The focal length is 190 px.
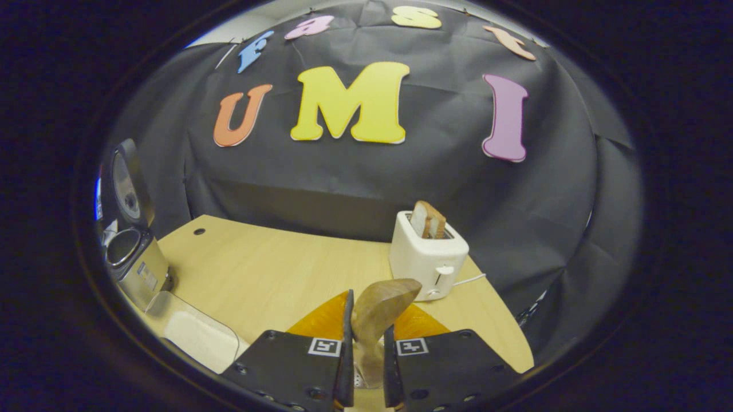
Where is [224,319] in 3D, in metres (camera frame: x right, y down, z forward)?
(-0.274, 0.215, 0.244)

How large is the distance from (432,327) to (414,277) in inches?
10.35

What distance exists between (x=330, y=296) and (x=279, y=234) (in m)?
0.365

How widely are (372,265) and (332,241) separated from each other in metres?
0.179

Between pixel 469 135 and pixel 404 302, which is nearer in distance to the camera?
pixel 404 302

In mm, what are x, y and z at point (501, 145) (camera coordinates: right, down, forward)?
(366, -235, 355)

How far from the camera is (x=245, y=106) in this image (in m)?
0.511

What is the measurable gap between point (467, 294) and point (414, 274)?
192 mm

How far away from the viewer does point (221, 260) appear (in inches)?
16.65

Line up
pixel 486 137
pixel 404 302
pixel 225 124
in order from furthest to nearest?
pixel 225 124
pixel 486 137
pixel 404 302

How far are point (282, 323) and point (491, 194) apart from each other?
63.4cm

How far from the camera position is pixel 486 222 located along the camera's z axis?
51.1 cm

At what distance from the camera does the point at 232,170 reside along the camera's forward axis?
0.608 meters

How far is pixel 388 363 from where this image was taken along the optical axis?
0.192ft

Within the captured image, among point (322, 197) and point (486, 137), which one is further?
point (322, 197)

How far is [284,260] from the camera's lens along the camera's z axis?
0.477 m

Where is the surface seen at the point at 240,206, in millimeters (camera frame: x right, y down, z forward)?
(-523, -83, 674)

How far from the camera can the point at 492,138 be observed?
356mm

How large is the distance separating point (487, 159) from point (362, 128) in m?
0.353

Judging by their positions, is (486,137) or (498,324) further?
(486,137)

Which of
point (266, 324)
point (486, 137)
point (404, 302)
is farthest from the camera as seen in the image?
point (486, 137)

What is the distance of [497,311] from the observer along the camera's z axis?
0.313 metres

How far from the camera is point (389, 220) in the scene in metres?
0.565
